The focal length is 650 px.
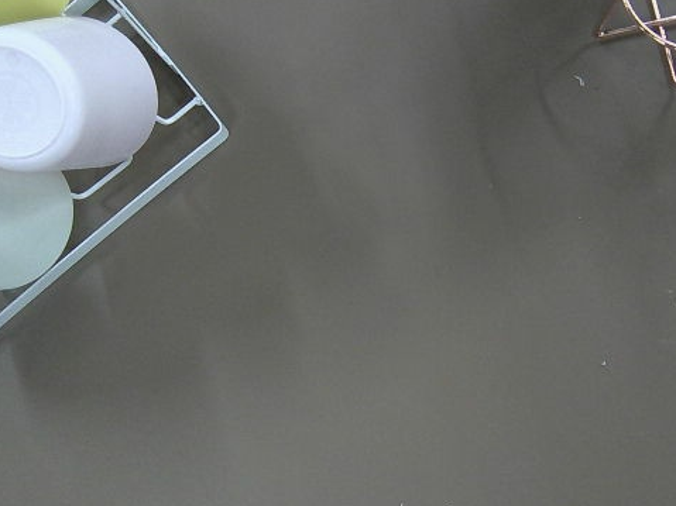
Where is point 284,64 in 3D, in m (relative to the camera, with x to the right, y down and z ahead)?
(-0.034, -0.122, 0.431)

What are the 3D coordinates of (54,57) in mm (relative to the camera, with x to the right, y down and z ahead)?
(-116, -80, 279)

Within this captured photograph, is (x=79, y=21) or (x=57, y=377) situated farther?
(x=57, y=377)

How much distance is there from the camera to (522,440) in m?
0.390

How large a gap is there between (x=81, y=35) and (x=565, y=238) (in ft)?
0.942

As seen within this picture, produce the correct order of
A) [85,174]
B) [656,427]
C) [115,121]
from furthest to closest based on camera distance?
1. [85,174]
2. [656,427]
3. [115,121]

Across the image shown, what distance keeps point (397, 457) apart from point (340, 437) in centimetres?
3.7

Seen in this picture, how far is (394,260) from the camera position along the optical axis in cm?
41.0

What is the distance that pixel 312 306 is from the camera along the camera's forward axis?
413 mm

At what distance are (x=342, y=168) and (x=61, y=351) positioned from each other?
0.214 metres

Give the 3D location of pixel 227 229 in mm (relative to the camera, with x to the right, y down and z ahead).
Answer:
(-70, -15, 424)

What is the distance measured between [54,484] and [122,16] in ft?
0.985

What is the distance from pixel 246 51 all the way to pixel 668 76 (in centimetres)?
26.9

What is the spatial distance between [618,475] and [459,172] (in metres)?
0.209

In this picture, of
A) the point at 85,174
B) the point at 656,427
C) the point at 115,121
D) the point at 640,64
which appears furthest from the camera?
the point at 85,174

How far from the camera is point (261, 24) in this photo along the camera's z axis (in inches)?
17.13

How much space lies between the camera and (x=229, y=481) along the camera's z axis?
16.01 inches

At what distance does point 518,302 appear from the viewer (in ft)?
1.308

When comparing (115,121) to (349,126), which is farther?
(349,126)

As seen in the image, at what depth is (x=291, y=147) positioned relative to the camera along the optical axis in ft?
1.393

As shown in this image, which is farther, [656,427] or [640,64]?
[640,64]

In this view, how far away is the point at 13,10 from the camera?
374 mm

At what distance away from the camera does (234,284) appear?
1.377 feet
